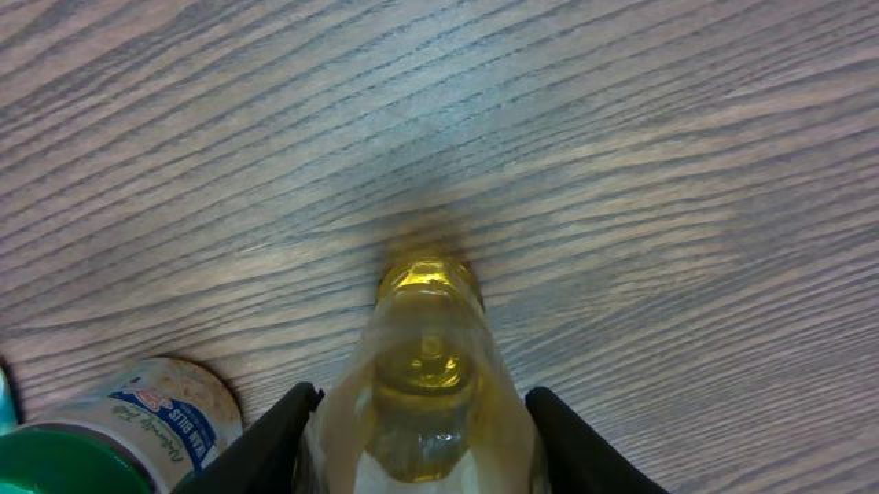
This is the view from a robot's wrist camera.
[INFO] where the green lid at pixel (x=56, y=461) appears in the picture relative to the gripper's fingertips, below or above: below
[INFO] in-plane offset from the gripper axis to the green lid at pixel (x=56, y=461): 10.5 centimetres left, 3.5 centimetres down
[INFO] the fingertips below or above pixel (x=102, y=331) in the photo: below
